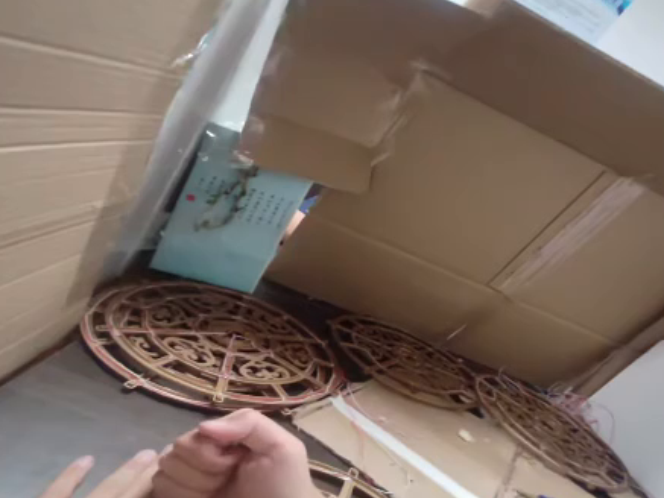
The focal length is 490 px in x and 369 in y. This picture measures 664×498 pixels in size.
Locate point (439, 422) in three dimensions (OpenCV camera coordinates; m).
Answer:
(0.126, 0.271, 0.539)

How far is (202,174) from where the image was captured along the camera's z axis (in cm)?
60.7

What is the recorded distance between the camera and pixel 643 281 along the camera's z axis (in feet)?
2.313

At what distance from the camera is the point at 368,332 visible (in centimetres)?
72.6

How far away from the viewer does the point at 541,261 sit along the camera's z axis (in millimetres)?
718

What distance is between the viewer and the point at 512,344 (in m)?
0.795

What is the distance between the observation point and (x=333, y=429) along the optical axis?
450mm

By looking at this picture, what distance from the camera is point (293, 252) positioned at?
0.753m

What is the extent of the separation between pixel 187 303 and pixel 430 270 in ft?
1.224

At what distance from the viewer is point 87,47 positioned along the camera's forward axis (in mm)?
252

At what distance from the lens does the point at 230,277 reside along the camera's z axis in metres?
0.663

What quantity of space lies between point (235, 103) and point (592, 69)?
38.4 centimetres

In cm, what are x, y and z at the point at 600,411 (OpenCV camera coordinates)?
(45.2, 36.6, 76.4)

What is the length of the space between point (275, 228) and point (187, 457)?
425 millimetres

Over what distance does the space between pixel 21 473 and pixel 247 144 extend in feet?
1.554

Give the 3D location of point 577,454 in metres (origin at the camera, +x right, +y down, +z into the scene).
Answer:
(0.329, 0.367, 0.603)
